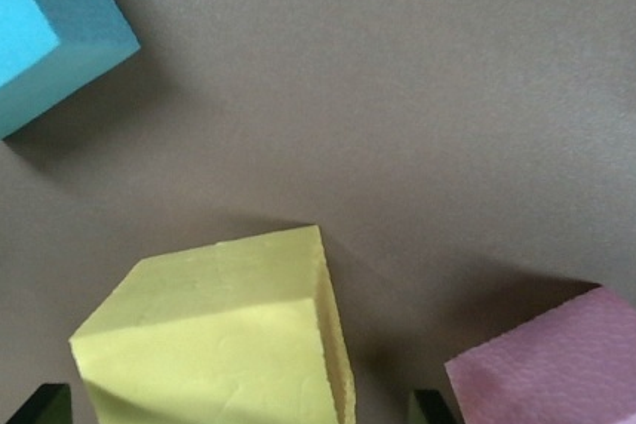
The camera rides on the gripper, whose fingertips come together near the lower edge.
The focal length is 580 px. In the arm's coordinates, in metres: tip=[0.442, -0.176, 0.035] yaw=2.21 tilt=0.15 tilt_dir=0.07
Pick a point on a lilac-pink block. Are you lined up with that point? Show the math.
Lilac-pink block: at (584, 395)
Going straight down, the gripper lands at: (241, 417)
Error right in the image ~ 0.094 m
Error up in the image ~ 0.010 m
Image right, in the arm's axes = (cos(yaw), sin(yaw)) = (cos(2.21), sin(2.21)) = (-0.597, 0.803)
Image up, in the arm's axes = (-sin(yaw), cos(yaw)) = (-0.803, -0.597)
Move = error right * image right + error up * image up = 0.094 * (-0.597, 0.803) + 0.010 * (-0.803, -0.597) = (-0.064, 0.070) m
New position = tip + move = (0.442, -0.176) + (-0.064, 0.070) = (0.378, -0.106) m
Distance to move = sqrt((-0.064)**2 + 0.070**2) = 0.095 m
Lined up (within 0.02 m)? 0.095 >= 0.02, so no
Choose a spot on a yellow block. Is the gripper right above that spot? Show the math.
Yellow block: at (211, 358)
Going straight down, the gripper lands at: (241, 417)
Error right in the image ~ -0.004 m
Error up in the image ~ 0.027 m
Image right, in the arm's axes = (cos(yaw), sin(yaw)) = (cos(2.21), sin(2.21)) = (-0.597, 0.803)
Image up, in the arm's axes = (-sin(yaw), cos(yaw)) = (-0.803, -0.597)
Move = error right * image right + error up * image up = -0.004 * (-0.597, 0.803) + 0.027 * (-0.803, -0.597) = (-0.019, -0.019) m
New position = tip + move = (0.442, -0.176) + (-0.019, -0.019) = (0.423, -0.195) m
Distance to move = sqrt((-0.019)**2 + (-0.019)**2) = 0.027 m
Lined up (within 0.02 m)? 0.027 >= 0.02, so no
